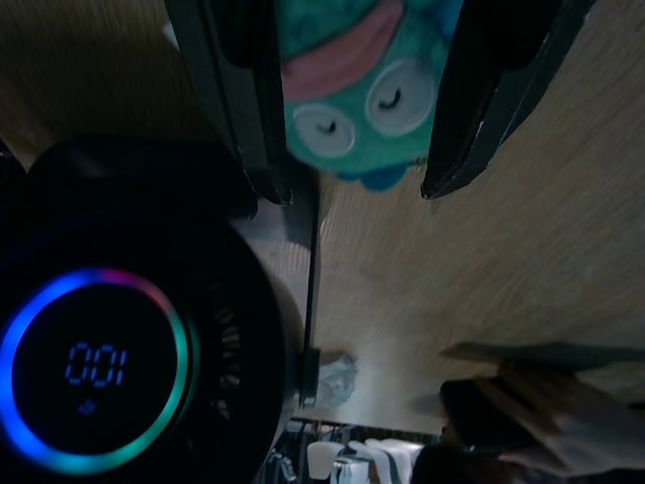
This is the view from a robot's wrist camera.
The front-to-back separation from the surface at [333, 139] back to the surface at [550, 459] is 7.8 in.
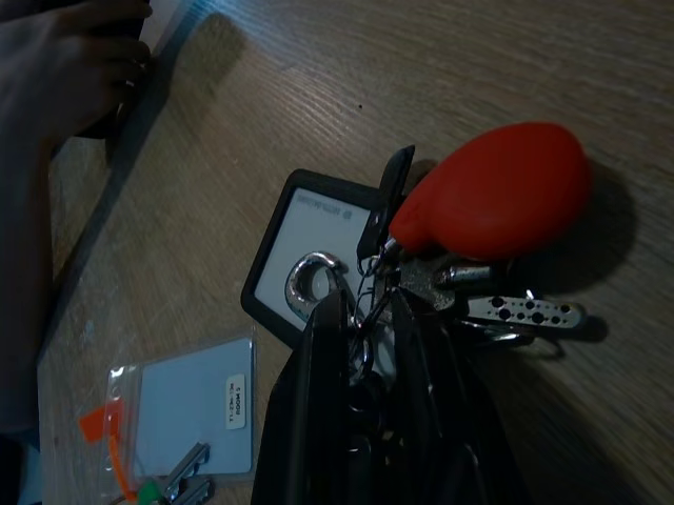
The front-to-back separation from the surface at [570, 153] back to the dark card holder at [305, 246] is 3.1 in.
